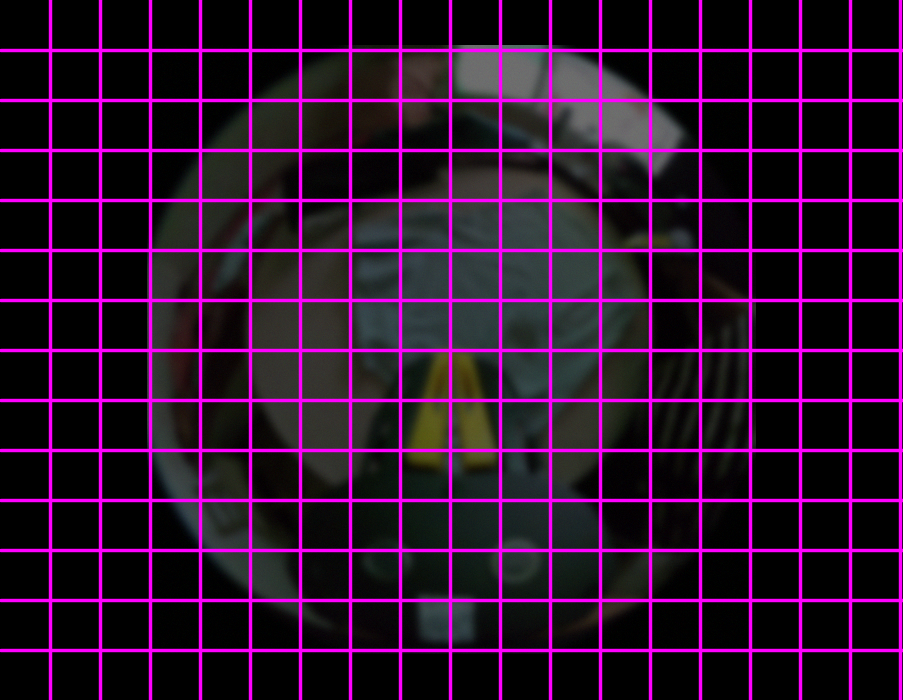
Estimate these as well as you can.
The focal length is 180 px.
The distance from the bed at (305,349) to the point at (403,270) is 18.4cm.
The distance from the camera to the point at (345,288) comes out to 22.6cm.
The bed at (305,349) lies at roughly 20.4cm from the camera.
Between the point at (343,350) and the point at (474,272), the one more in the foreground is the point at (343,350).
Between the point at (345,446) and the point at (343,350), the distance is 12.5cm.
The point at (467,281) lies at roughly 23.8cm from the camera.
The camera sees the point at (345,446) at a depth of 18.5cm.
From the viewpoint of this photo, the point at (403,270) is 23.1cm away.
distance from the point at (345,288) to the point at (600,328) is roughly 41.3cm
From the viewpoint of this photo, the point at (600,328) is 23.9cm away.
